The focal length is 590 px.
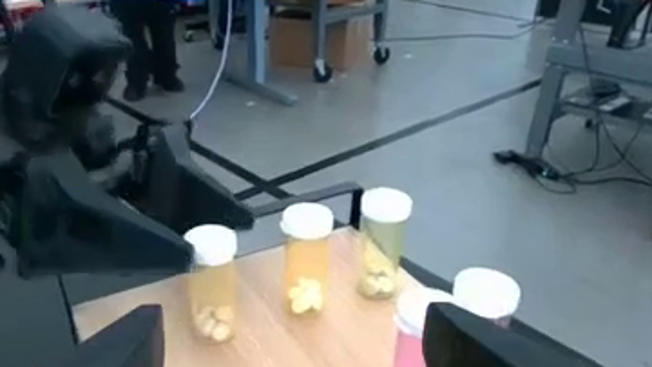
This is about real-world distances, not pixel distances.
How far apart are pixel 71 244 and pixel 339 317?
6.03 inches

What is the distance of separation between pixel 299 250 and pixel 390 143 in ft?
8.780

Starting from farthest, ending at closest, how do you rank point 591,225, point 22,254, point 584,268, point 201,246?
point 591,225
point 584,268
point 201,246
point 22,254

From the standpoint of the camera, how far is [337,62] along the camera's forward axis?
3786 millimetres

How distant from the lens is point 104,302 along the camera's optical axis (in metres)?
0.324

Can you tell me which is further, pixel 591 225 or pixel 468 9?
pixel 468 9

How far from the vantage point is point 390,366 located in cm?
29.9

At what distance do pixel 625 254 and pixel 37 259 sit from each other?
229.0 centimetres

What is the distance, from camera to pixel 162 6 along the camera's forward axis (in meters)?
3.305

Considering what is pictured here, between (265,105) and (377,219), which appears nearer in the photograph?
(377,219)

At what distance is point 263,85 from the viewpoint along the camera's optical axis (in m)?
3.437

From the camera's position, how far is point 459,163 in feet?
9.173

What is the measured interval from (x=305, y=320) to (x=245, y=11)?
3487mm

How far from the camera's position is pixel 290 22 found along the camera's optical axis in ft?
11.880

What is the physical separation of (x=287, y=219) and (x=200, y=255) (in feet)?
0.167

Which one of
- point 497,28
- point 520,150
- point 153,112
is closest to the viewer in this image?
point 520,150

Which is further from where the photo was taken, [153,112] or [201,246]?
[153,112]

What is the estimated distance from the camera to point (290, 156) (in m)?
2.796

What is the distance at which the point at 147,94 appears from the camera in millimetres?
3441

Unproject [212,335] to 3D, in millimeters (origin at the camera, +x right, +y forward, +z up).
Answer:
(-62, 307, -82)

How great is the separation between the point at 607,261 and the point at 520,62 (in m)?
2.279

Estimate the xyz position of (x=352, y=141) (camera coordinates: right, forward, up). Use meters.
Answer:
(0.113, 2.961, 0.199)

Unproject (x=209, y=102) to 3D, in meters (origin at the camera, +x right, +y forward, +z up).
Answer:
(-0.689, 3.385, 0.471)
